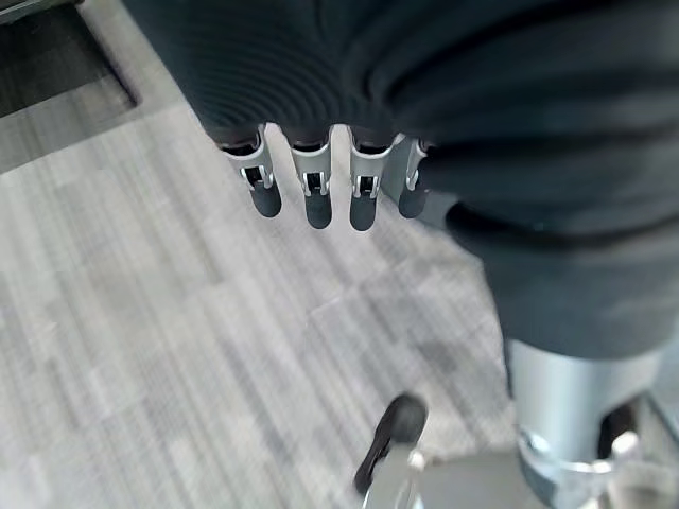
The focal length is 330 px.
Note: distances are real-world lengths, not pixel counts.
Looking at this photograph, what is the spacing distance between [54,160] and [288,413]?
2.055 ft

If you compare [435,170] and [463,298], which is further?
[463,298]

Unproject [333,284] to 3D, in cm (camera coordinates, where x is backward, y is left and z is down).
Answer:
(-59.2, 2.3, 2.1)

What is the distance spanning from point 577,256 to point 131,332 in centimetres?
64.9

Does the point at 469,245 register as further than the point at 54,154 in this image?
No

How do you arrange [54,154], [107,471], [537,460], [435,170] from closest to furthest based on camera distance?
[435,170]
[537,460]
[107,471]
[54,154]

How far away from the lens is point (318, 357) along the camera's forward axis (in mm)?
565

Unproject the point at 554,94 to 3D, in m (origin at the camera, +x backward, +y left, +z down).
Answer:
(-0.046, -0.028, -0.024)

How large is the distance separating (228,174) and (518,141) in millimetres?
648

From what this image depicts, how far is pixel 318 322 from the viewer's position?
57.7 cm

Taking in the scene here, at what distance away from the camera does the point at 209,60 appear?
66 millimetres

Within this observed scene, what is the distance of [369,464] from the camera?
51.0 cm

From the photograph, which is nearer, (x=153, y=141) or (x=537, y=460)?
(x=537, y=460)

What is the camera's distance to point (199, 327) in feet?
1.86

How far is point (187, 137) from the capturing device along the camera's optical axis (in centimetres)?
64.2

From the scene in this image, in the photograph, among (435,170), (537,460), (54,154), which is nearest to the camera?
(435,170)

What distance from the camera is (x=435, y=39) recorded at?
49mm

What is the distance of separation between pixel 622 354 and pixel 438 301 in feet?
1.69

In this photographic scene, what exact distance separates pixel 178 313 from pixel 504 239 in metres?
0.60

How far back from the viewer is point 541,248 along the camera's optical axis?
66mm

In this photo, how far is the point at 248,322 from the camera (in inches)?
22.53

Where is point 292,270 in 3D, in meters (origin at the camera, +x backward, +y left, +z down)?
(-0.594, 0.097, -0.004)

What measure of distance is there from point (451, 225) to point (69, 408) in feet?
2.24
